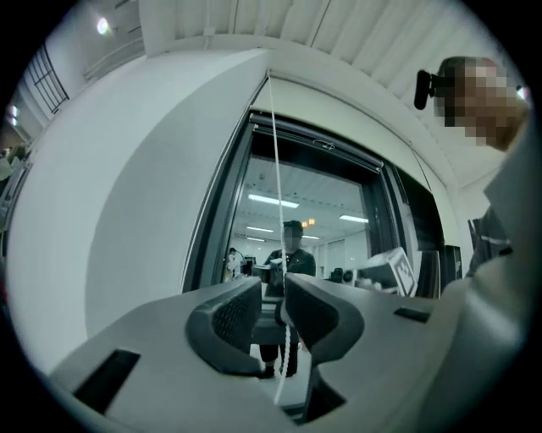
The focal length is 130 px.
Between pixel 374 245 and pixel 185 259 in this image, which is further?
pixel 374 245

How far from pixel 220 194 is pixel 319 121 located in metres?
0.588

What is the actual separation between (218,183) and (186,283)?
28.2 cm

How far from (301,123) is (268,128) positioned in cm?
16.2

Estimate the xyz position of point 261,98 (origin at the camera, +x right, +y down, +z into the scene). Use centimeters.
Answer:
(-5.0, -59.3, 51.2)

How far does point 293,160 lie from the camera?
25.11 inches

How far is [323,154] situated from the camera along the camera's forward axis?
580 millimetres

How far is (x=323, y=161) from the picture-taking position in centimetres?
62.3

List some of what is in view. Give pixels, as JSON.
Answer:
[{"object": "chain", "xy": [277, 166]}]

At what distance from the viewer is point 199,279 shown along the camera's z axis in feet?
0.936

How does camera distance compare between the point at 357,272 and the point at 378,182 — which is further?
the point at 378,182

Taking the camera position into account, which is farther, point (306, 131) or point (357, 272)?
point (306, 131)

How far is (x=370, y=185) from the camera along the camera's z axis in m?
0.675

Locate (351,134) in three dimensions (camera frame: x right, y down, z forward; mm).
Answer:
(441, -446, 560)

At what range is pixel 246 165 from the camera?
19.29 inches

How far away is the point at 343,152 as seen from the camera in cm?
58.1

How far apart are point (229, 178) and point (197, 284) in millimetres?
330

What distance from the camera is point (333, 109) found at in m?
0.626
